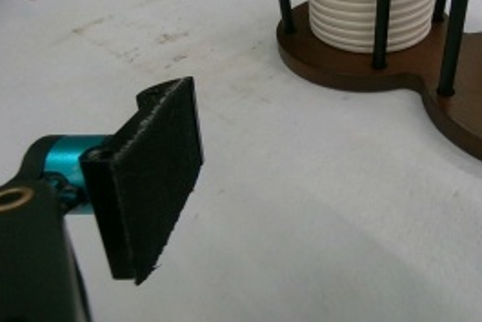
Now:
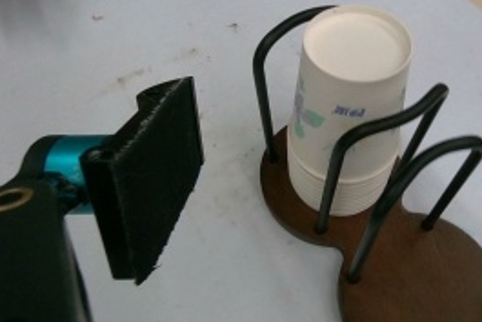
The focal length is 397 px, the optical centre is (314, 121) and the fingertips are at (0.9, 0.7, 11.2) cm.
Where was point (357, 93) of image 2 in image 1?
out of view
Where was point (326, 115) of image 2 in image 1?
out of view
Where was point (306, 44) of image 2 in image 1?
out of view
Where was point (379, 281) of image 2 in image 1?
[480, 88]
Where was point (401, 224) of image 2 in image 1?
[469, 43]
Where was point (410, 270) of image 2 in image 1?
out of view
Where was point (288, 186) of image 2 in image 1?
[322, 46]
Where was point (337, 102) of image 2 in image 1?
out of view
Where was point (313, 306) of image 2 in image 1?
[410, 142]
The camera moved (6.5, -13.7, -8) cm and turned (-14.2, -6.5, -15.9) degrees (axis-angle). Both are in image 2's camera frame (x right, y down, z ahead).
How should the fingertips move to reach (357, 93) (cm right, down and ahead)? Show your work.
In image 1: out of view, so can't triangulate
Estimated depth ≈ 18.1 cm
Right of the camera = (x − centre x) × depth ÷ focal length = (357 − 314) × 18.1 ÷ 397 = 2.0 cm
Down from the camera = (y − centre y) × depth ÷ focal length = (93 − 121) × 18.1 ÷ 397 = -1.3 cm
Offset = (right, down, depth) − fingertips = (2.0, -1.3, 18.1) − (0.9, 0.7, 11.2) = (1.1, -2.0, 6.9) cm
Between the fingers? no
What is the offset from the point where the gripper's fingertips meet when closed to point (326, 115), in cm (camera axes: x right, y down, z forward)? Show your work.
In image 1: out of view, so can't triangulate
Estimated depth ≈ 19.7 cm
Right of the camera = (x − centre x) × depth ÷ focal length = (326 − 314) × 19.7 ÷ 397 = 0.6 cm
Down from the camera = (y − centre y) × depth ÷ focal length = (115 − 121) × 19.7 ÷ 397 = -0.3 cm
Offset = (right, down, depth) − fingertips = (0.6, -0.3, 19.7) − (0.9, 0.7, 11.2) = (-0.3, -1.0, 8.5) cm
Between the fingers? no
